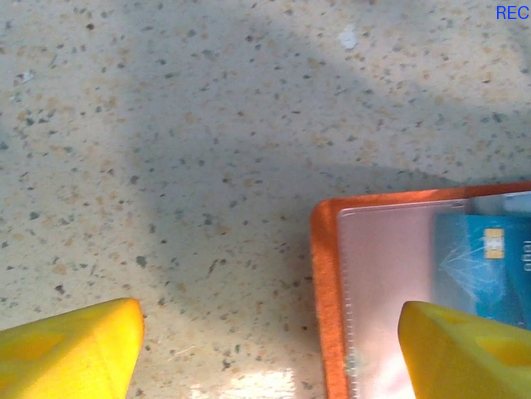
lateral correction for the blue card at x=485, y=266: Right.
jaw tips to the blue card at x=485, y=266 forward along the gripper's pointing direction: 3 cm.
